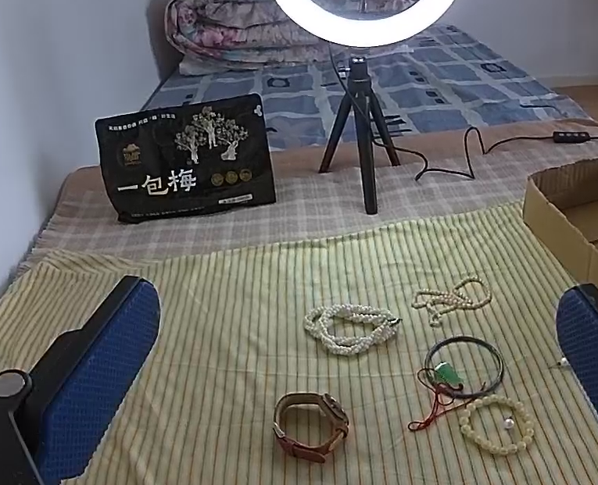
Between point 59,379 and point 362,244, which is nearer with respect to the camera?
point 59,379

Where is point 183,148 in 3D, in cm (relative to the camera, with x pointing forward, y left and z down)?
(62.7, 15.7, -12.1)

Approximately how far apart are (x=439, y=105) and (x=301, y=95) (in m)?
0.317

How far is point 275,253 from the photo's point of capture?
0.572 m

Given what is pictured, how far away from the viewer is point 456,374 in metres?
0.395

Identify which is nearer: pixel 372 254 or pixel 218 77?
pixel 372 254

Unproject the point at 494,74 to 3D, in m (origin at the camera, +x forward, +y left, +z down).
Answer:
(1.116, -0.504, -0.424)

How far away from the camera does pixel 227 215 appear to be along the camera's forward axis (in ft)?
2.138

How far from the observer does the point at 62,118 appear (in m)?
0.740

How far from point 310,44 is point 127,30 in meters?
0.518

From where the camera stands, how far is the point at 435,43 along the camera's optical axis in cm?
143.2

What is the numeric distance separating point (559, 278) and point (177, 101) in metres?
0.984

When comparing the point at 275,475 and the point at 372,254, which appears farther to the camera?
the point at 372,254

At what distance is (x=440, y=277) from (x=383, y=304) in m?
0.074

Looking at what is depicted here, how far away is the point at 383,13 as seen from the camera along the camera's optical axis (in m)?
0.549

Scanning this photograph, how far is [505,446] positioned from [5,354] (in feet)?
1.584

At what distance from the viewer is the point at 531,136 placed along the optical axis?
75.2 cm

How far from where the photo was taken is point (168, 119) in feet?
2.008

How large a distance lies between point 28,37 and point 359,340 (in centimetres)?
63.4

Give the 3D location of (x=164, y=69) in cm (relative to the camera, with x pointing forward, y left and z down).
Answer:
(135.6, 41.8, -50.5)

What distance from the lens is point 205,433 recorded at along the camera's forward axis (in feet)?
1.240

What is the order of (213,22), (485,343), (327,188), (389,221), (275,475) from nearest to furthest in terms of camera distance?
(275,475), (485,343), (389,221), (327,188), (213,22)

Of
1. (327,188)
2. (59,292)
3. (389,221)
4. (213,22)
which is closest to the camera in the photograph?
(59,292)
